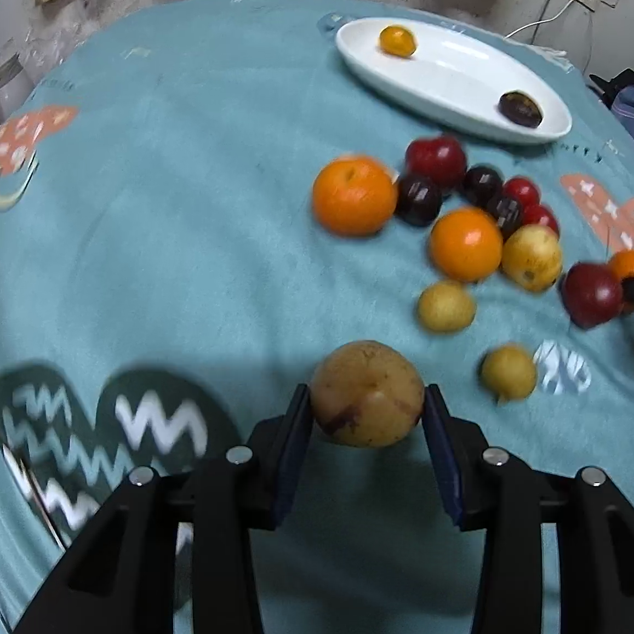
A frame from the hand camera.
[INFO] the yellow-brown round fruit width across: 38 mm
[INFO] the yellow-brown round fruit depth (from camera): 103 mm
[INFO] distance from the yellow-brown round fruit at x=366, y=394 to the red plum at x=592, y=296: 147 mm
